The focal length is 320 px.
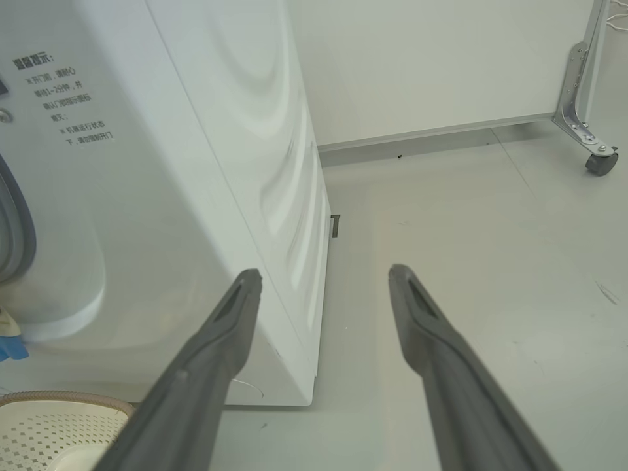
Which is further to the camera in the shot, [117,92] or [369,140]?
[369,140]

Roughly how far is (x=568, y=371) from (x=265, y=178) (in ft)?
1.45

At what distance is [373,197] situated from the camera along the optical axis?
2.376ft

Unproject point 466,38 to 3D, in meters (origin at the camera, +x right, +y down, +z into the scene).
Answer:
(0.295, -0.383, 0.606)

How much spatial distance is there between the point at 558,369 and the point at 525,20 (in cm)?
61.5

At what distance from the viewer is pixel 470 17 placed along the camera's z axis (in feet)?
1.91

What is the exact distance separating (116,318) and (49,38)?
23.7 cm

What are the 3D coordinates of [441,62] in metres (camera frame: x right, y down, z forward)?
(0.257, -0.350, 0.637)

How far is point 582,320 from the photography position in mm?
433

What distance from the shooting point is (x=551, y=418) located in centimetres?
36.1

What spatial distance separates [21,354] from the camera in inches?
13.22

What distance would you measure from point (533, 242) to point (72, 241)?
64.3 centimetres

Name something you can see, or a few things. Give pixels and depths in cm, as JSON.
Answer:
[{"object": "castor", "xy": [601, 160], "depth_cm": 60.8}, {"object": "white washing machine", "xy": [170, 197], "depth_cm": 19.4}, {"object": "grey gasket", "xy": [7, 197], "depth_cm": 23.7}]

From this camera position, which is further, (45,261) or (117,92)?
(45,261)

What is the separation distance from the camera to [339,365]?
1.541ft

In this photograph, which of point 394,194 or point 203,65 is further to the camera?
point 394,194

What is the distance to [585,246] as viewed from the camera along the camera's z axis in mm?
514

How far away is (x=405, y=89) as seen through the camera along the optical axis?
676mm
